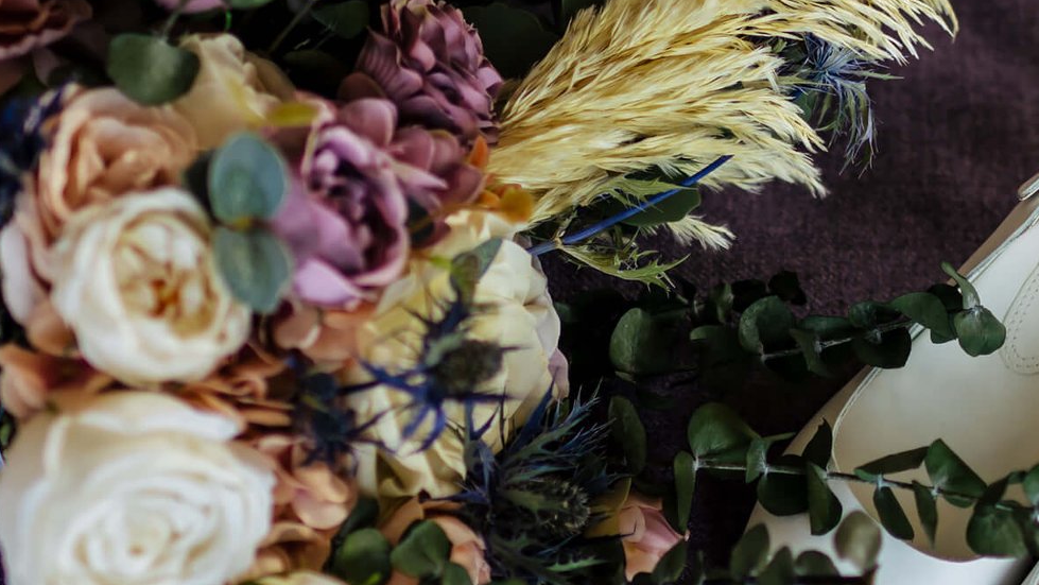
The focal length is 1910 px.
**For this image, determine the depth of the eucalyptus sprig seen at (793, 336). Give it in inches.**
23.7in

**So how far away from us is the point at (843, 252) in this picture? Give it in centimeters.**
72.0cm

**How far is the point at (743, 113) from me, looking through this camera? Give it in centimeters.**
55.3cm

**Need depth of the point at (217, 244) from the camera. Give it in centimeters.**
44.0cm

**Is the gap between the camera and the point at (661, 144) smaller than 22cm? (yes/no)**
No

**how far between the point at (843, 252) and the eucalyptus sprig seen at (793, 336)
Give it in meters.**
0.125m

